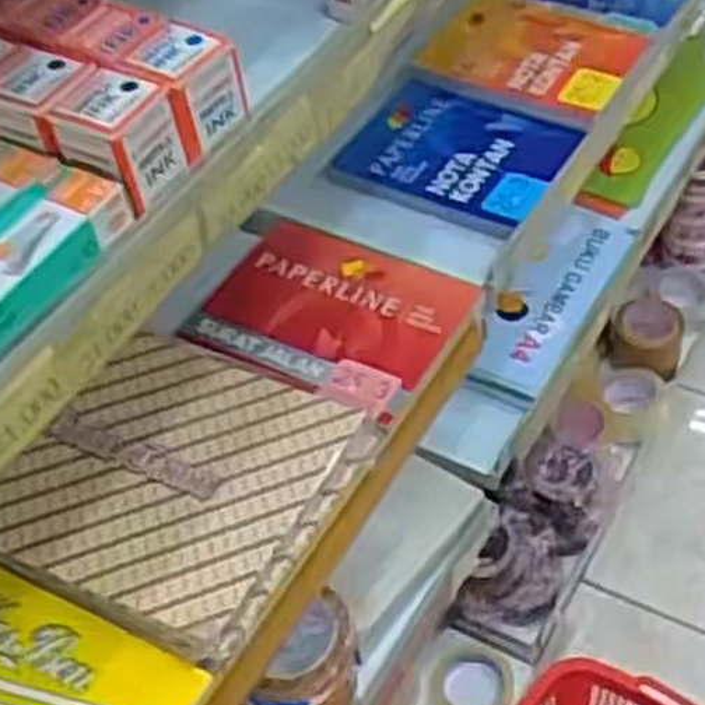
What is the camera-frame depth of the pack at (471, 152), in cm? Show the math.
Edge pixels: (329, 164), (583, 133)
Real size across the line of sight ≈ 24.6 cm
Apparent size = √((583 - 329)² + (164 - 133)²) = 256 px
Focal length ≈ 1120 px
Depth = focal length × real size / apparent size = 1120 × 24.6 / 256 = 107.6 cm
